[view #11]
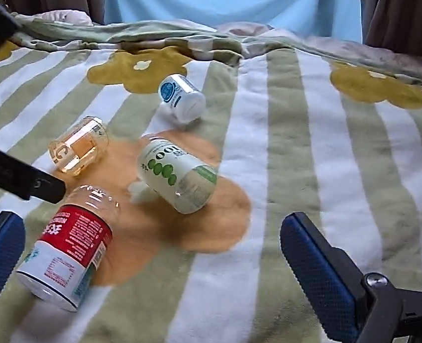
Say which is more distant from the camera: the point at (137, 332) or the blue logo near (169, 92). The blue logo near (169, 92).
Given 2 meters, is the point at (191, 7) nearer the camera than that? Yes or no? Yes.
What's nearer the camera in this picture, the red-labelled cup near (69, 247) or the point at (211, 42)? The red-labelled cup near (69, 247).
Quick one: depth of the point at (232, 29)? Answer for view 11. 0.896 meters.
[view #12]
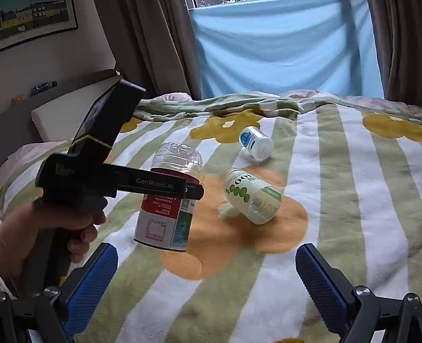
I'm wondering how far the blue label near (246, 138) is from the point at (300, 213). 0.250 meters.
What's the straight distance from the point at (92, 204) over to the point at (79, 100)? 1.117 meters.
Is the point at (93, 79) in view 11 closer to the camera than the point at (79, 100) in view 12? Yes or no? Yes.
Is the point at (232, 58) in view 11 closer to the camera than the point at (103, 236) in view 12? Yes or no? No.
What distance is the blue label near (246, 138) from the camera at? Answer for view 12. 0.512 meters.
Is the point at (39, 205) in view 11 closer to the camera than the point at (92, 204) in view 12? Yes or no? No.
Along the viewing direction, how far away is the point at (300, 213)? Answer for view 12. 0.317 meters.
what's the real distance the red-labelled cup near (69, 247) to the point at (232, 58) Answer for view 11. 0.600 meters.
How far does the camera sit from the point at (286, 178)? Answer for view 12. 0.410 meters.
